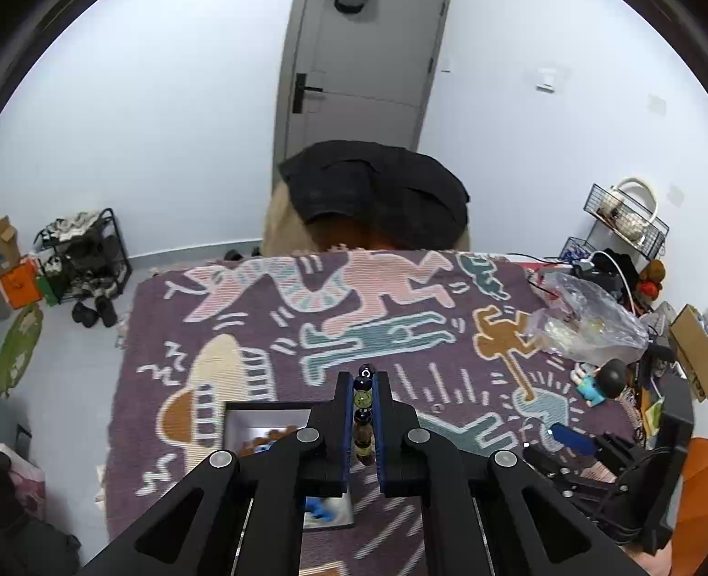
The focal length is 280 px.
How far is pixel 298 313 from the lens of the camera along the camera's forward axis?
401mm

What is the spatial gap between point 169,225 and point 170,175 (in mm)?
321

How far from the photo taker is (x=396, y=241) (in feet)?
2.216

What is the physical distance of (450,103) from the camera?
1.270m

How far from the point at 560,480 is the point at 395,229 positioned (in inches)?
23.91

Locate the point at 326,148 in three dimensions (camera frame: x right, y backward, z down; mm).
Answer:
(-68, -636, -344)

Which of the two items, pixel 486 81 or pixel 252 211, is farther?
pixel 252 211

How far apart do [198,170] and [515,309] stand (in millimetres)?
1612

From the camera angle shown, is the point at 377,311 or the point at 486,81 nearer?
the point at 377,311

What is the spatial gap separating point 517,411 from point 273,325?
357mm

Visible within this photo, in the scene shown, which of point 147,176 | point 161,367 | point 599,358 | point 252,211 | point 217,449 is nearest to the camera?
point 217,449

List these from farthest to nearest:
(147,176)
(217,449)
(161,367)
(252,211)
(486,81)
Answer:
(252,211)
(147,176)
(486,81)
(161,367)
(217,449)

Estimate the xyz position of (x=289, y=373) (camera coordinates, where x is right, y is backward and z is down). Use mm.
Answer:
(-78, -321, 102)

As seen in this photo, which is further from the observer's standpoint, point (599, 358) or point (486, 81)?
point (486, 81)

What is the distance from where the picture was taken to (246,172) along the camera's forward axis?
1442 mm

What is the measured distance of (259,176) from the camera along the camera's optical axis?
1487 millimetres

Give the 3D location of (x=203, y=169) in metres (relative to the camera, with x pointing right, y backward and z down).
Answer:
(-0.844, -1.326, -0.679)

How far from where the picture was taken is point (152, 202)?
129.9 cm

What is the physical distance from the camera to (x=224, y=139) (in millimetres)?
1270

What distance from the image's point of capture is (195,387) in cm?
28.0

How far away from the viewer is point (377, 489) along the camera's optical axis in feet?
0.743

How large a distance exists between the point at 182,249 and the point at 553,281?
1.874 meters

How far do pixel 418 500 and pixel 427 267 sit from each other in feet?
1.268
